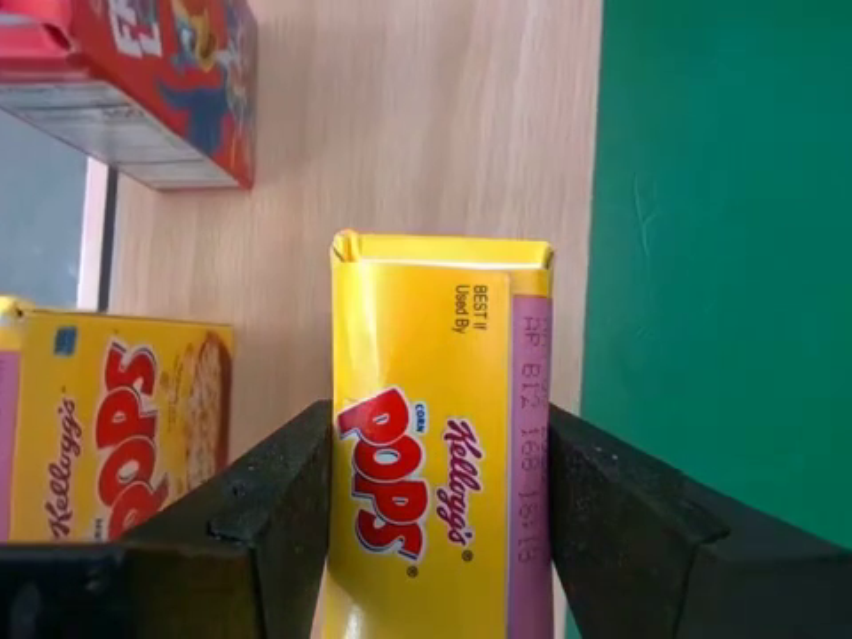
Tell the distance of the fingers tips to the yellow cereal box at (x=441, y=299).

Approximately 3.3 cm.

